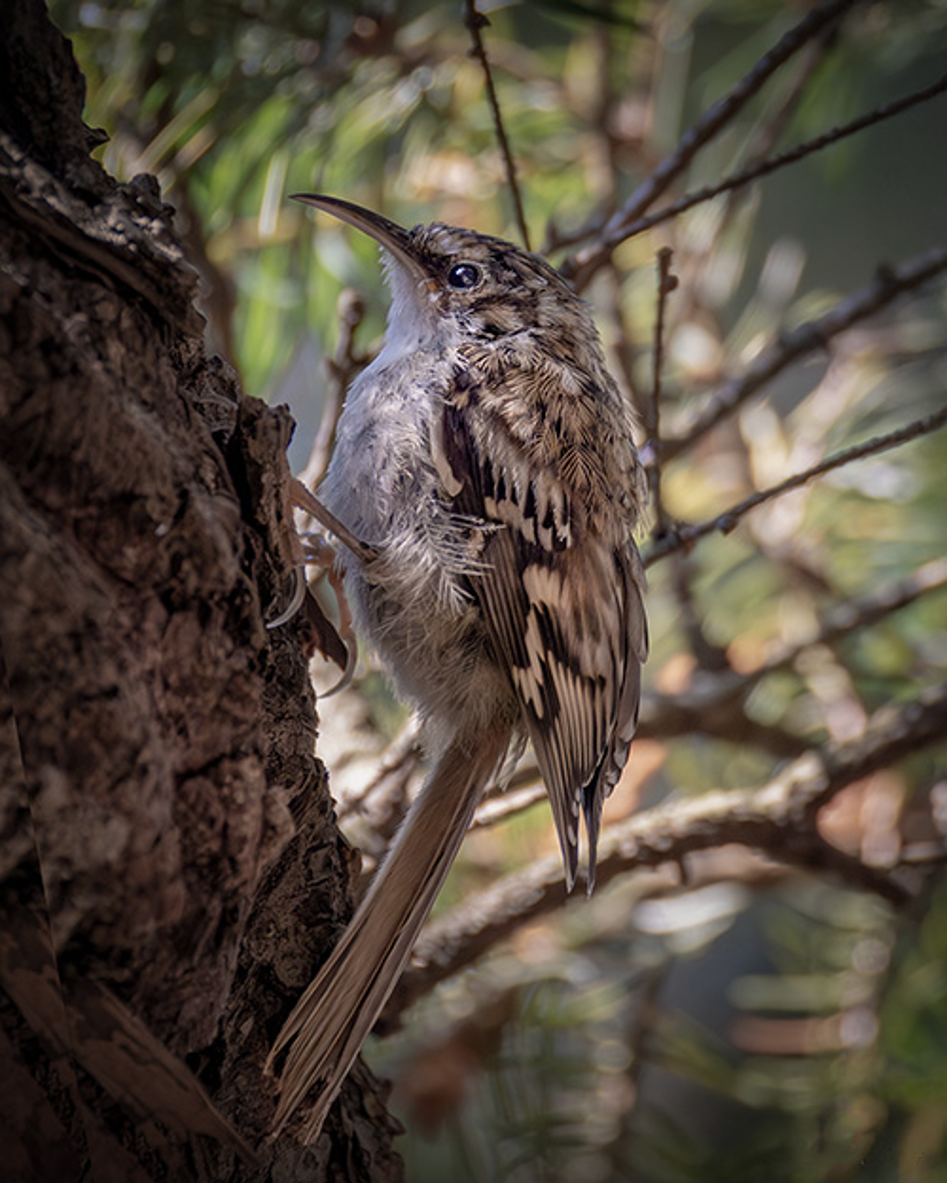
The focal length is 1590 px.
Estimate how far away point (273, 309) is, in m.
0.265
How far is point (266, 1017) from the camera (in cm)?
16.3
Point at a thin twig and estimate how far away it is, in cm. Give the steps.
Position in the image: (656, 390)
Edges: (656, 534), (663, 247)
Apparent size = √((663 − 656)² + (534 − 247)²) = 287 px
Actual size ≈ 3.8 cm
Depth = focal length × actual size ÷ apparent size = 1590 × 3.8 ÷ 287 = 21.1 cm
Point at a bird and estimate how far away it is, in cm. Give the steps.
Position in the image: (472, 587)
Edges: (313, 1140), (518, 247)
Apparent size = √((518 − 313)² + (1140 − 247)²) = 916 px
Actual size ≈ 11.7 cm
Depth = focal length × actual size ÷ apparent size = 1590 × 11.7 ÷ 916 = 20.3 cm
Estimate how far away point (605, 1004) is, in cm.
28.1
